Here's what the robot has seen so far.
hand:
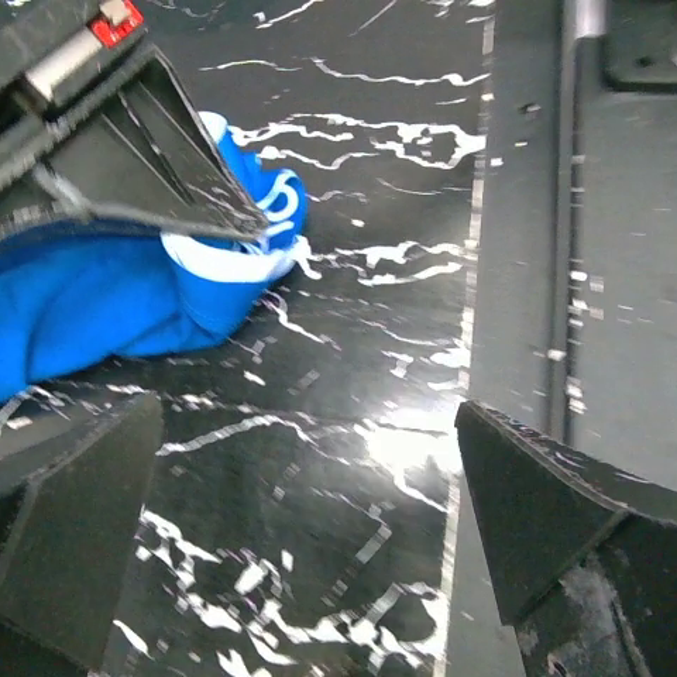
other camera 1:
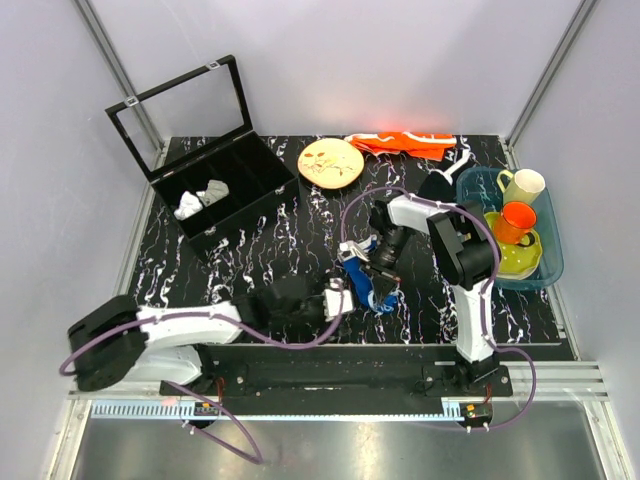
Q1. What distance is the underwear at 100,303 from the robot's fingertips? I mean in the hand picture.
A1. It measures 5.0 inches.

